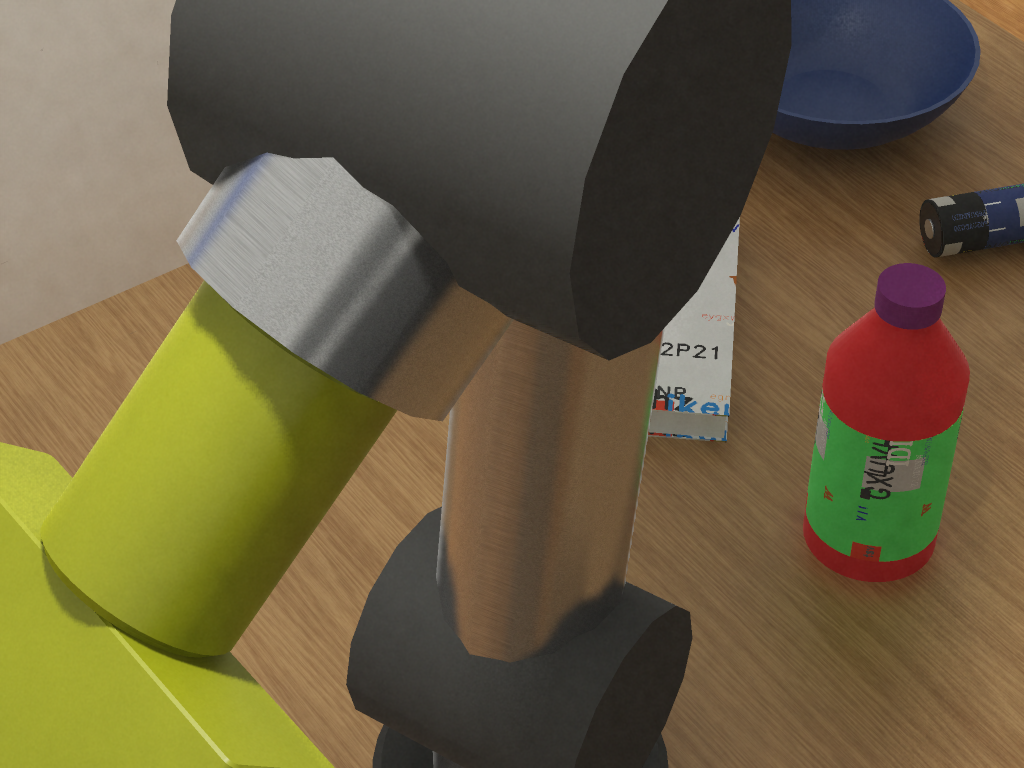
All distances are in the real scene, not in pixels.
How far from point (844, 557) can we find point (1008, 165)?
1.147ft

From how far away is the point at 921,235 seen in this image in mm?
1217

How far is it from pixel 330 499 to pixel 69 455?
629 mm

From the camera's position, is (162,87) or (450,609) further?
(162,87)

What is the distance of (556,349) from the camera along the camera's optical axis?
0.732 metres

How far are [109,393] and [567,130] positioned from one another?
74.2cm

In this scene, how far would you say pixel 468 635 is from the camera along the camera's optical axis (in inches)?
32.36

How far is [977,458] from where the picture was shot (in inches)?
43.07

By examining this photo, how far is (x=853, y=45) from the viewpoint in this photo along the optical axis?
1.339 meters

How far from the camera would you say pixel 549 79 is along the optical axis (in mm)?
424

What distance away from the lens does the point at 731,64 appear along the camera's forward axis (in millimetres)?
465

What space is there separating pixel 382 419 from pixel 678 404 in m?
0.617

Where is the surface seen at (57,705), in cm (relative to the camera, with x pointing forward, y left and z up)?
(48.7, 10.4, -7.3)

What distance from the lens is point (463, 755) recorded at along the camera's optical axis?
0.845 meters

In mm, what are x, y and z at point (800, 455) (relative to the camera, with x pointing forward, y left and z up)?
(1095, -148, -37)

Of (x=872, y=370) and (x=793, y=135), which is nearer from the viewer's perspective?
(x=872, y=370)

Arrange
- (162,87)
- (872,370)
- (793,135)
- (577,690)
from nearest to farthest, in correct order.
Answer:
1. (577,690)
2. (872,370)
3. (793,135)
4. (162,87)
